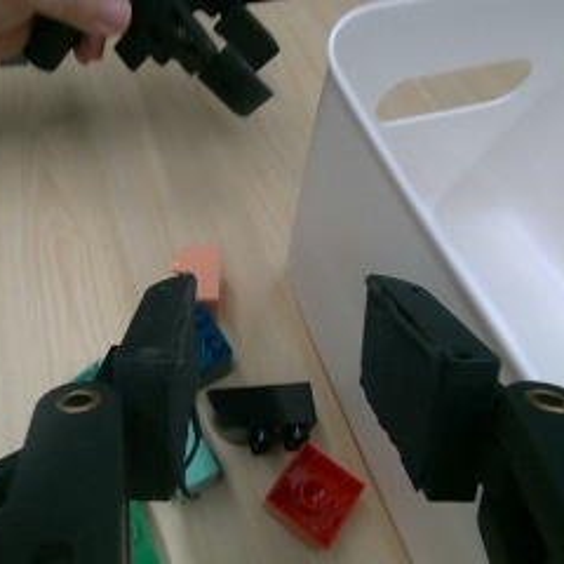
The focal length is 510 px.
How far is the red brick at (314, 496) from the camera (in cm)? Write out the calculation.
True size ≈ 3.4 cm
Edge pixels: (291, 530), (337, 465)
Size in pixels = √((337 − 291)² + (530 − 465)²) = 80 px
Depth = focal length × true size / size in pixels = 510 × 3.4 / 80 = 21.7 cm
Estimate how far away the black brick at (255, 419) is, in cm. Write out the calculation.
True size ≈ 4.4 cm
Edge pixels: (217, 423), (315, 414)
Size in pixels = √((315 − 217)² + (423 − 414)²) = 98 px
Depth = focal length × true size / size in pixels = 510 × 4.4 / 98 = 22.9 cm
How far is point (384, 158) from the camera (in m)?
0.146
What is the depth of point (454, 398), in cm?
7.1
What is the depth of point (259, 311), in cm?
28.5
